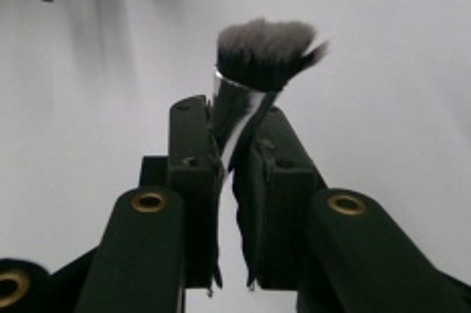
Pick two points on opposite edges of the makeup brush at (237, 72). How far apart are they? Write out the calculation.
Real size ≈ 1.2 cm
Edges: (217, 56), (274, 102)
Size in the image = √((274 − 217)² + (102 − 56)²) = 73 px
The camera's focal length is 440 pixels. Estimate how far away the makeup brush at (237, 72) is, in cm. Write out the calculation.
Depth = focal length × real size / size in the image = 440 × 1.2 / 73 = 7.2 cm
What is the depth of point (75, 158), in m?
0.260
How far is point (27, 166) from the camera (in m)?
0.264
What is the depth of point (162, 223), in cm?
6.8
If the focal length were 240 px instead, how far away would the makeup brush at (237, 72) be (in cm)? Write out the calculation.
Depth = focal length × real size / size in the image = 240 × 1.2 / 73 = 3.9 cm
